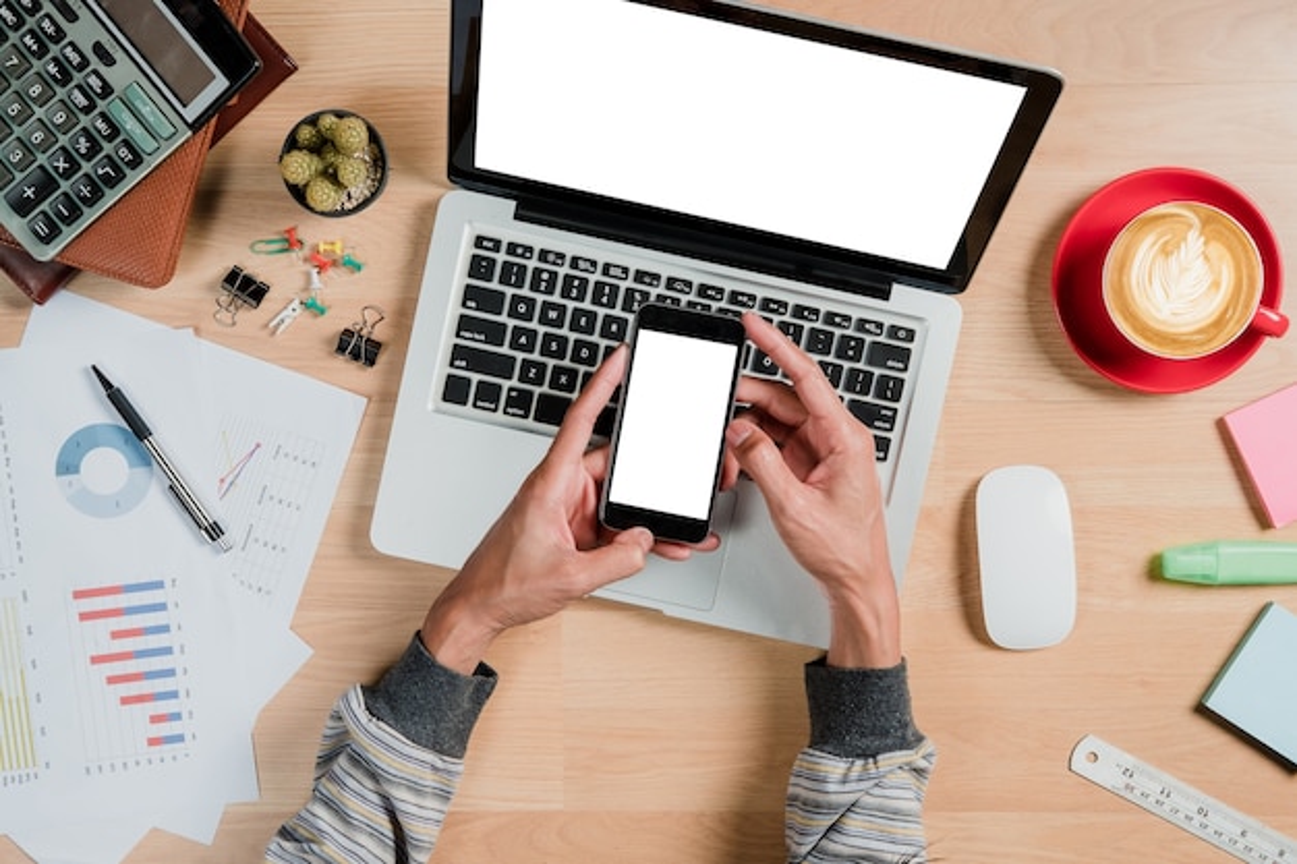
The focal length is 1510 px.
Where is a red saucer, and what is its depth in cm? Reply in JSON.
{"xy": [1090, 268], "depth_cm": 89.4}
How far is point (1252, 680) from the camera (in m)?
0.915
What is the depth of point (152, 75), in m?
0.835
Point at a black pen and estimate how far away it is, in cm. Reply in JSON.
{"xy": [164, 465], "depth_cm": 92.0}
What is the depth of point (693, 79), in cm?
79.2
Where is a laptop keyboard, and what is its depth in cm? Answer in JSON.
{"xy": [595, 309], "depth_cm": 89.2}
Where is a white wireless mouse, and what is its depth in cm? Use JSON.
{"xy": [1026, 558], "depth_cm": 90.6}
